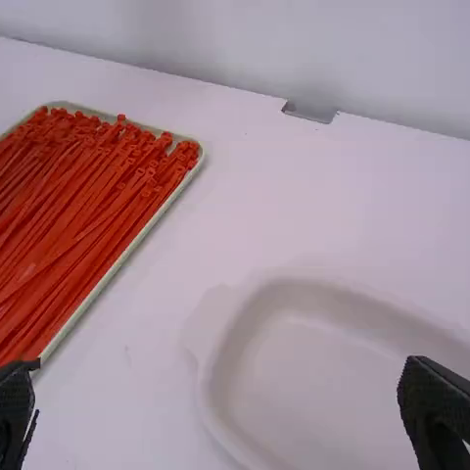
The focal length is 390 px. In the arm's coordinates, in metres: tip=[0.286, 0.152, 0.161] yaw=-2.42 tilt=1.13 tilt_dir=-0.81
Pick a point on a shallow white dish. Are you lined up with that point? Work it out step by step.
Shallow white dish: pixel (301, 354)
Where the gripper would land if it went straight down: below the image
Gap right in the image ~ 0.047 m
Gap up in the image ~ 0.084 m
Image right, in the arm's axes = (cos(yaw), sin(yaw)) = (cos(-2.42), sin(-2.42)) = (-0.751, -0.661)
Image up, in the arm's axes = (-sin(yaw), cos(yaw)) = (0.661, -0.751)
Move = gap right * image right + gap up * image up = 0.047 * (-0.751, -0.661) + 0.084 * (0.661, -0.751) = (0.020, -0.094) m
New position = tip + move = (0.286, 0.152) + (0.020, -0.094) = (0.306, 0.058) m
Distance to move = sqrt(0.020**2 + (-0.094)**2) = 0.096 m
Lined up (within 0.02 m)? 0.096 >= 0.02, so no
